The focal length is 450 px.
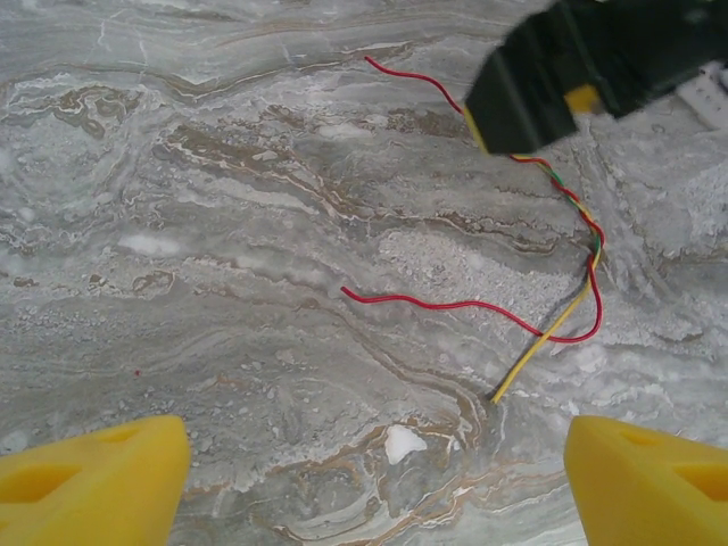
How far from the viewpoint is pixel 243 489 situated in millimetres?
206

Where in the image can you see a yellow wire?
[528,355]

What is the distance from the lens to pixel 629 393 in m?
0.27

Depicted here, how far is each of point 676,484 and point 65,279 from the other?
27.2 cm

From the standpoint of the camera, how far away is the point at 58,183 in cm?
26.5

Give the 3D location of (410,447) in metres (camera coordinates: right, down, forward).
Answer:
(0.021, 0.089, 0.229)

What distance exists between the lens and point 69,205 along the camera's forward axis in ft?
0.85

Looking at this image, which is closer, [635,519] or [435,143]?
[635,519]

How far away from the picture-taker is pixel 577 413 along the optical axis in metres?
0.26

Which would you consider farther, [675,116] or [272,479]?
[675,116]

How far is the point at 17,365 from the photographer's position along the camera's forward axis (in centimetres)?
21.3

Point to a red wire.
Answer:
(455, 305)

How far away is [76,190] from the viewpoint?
26.5 centimetres

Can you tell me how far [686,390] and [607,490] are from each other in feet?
0.83

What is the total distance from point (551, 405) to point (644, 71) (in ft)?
0.59

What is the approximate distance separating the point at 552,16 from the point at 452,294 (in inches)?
6.10

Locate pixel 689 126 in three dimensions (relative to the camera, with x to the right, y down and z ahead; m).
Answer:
(0.301, -0.138, 0.415)

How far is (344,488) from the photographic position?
0.21 meters

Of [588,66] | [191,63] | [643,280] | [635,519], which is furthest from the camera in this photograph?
[191,63]
